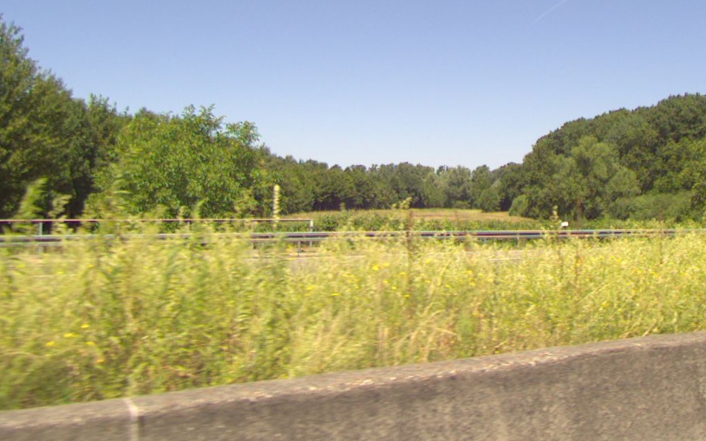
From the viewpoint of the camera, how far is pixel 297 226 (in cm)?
2491

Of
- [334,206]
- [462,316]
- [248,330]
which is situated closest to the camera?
[248,330]

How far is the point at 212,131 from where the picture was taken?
29.3m

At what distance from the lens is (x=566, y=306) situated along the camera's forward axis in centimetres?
410

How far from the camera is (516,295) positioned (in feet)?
12.3

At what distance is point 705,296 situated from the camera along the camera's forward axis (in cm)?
419

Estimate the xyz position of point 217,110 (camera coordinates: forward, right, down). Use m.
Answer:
(29.05, -5.32, -4.22)

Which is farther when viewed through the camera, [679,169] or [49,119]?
[679,169]

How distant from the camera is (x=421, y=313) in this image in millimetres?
3473

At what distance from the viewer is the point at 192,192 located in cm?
2754

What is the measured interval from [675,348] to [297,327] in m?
1.72

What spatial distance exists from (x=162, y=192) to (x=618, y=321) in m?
23.2

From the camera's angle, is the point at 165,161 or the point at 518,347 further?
the point at 165,161

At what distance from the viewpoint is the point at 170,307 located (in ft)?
10.8

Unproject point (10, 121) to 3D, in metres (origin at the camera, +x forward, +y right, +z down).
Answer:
(35.11, -16.05, -4.51)

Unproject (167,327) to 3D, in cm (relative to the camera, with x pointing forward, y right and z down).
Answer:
(276, -68, 38)

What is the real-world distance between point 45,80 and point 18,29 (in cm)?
283

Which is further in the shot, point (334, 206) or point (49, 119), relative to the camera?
point (49, 119)

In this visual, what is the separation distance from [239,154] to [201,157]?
110 inches

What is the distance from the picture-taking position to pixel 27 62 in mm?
38032

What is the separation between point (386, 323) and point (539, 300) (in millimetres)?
1141

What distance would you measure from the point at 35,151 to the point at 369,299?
36.7 m

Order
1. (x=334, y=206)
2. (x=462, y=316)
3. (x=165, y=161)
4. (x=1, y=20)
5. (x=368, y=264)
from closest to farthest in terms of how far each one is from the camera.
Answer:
(x=462, y=316)
(x=368, y=264)
(x=165, y=161)
(x=334, y=206)
(x=1, y=20)
